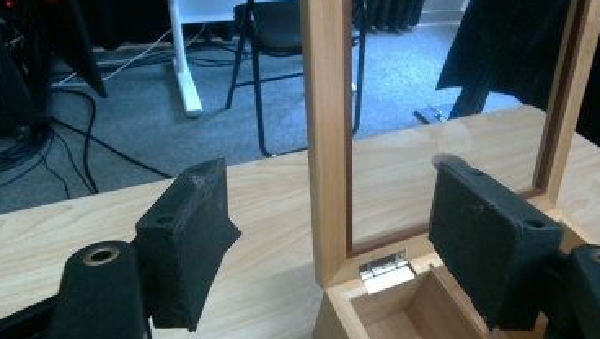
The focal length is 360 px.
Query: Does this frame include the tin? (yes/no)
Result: no
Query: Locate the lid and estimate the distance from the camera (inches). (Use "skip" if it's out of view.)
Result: column 326, row 126, 7in
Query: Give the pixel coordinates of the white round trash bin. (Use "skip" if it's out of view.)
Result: skip
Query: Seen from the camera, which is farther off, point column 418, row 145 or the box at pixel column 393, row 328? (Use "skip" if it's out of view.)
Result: box at pixel column 393, row 328
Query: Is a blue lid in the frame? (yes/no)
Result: no
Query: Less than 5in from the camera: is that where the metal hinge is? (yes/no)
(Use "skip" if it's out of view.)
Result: no
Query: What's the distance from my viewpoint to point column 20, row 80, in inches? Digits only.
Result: 45
